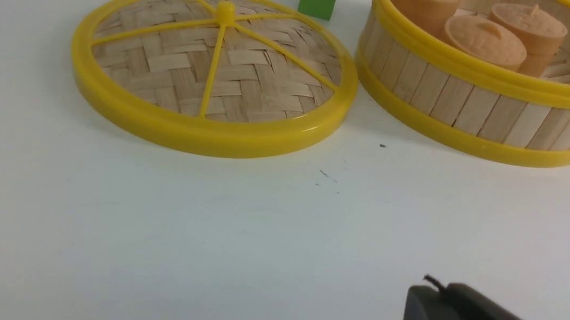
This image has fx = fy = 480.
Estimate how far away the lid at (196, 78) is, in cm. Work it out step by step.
Actual span ≈ 21.1 cm
Endpoints: (75, 78), (357, 78)
Span in the image = 357 − 75 = 282 px
Distance = focal length × actual span ÷ span in the image = 480 × 21.1 ÷ 282 = 35.9 cm
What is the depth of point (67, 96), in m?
0.338
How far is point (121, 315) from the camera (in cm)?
22.4
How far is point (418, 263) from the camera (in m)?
0.277
